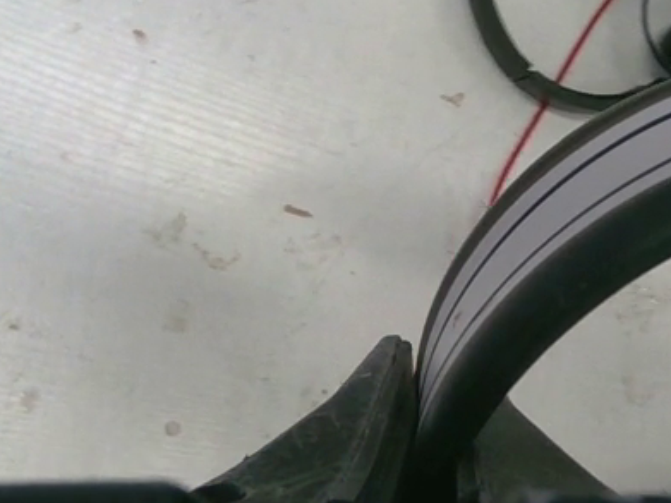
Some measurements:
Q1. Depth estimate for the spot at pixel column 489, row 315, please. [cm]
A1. It's roughly 8.8 centimeters from the lens.

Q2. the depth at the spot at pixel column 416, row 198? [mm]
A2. Maybe 355 millimeters.

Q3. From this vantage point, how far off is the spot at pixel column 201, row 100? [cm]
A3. Depth: 33.3 centimeters.

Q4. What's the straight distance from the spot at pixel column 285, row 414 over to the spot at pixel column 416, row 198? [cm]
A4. ~11.8 centimeters

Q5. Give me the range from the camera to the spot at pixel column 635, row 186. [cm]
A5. I'd estimate 8.3 centimeters.

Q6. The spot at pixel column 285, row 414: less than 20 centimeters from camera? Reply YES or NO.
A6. NO.

